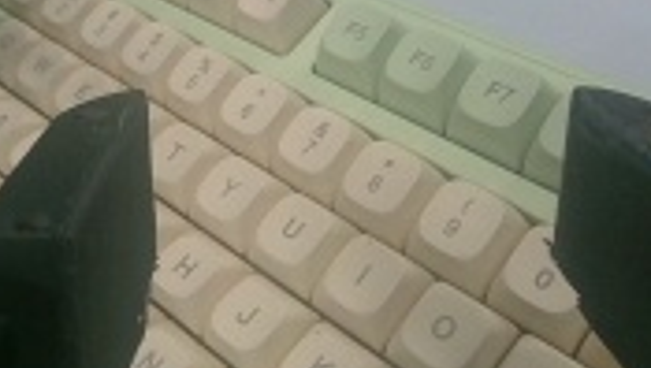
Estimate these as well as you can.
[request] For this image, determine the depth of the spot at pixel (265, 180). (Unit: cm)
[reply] 17.3
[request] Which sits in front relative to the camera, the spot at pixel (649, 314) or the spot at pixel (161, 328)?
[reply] spot at pixel (649, 314)
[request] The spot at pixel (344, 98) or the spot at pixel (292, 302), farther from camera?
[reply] spot at pixel (344, 98)
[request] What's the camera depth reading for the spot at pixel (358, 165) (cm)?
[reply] 16.5
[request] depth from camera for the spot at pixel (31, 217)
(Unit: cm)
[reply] 7.5
